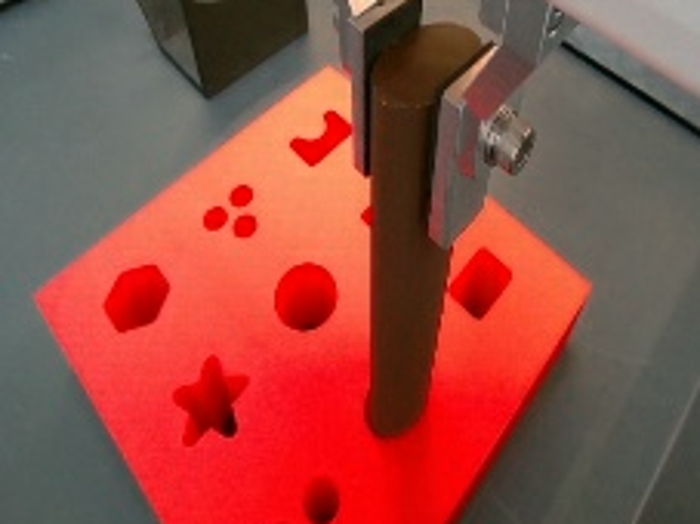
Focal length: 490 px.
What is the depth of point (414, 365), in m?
0.190
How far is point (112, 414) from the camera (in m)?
0.236
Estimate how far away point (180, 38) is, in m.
0.452
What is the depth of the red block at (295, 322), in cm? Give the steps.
Actual size ≈ 22.3 cm
Opposite edges: (183, 180), (452, 521)
Size in the image = √((452 − 183)² + (521 − 180)²) = 434 px
Distance from the camera = focal length × actual size ÷ size in the image = 490 × 22.3 ÷ 434 = 25.2 cm
